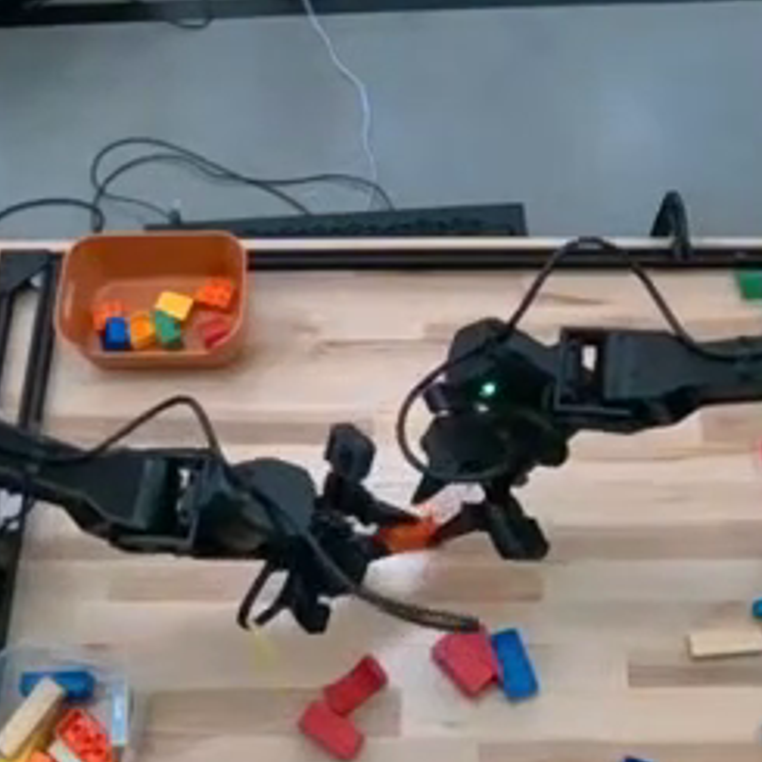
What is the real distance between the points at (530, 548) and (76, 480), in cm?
36.5
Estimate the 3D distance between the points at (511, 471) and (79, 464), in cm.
35.1
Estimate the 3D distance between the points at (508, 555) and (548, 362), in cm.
16.4
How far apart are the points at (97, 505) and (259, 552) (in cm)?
13.9
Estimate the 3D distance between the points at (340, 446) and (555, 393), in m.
0.184
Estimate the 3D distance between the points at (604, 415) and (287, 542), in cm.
27.6
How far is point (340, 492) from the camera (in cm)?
84.8
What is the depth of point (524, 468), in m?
0.847
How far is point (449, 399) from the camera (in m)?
0.893
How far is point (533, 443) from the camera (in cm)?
82.9
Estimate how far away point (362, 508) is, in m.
0.849
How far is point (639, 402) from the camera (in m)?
0.751
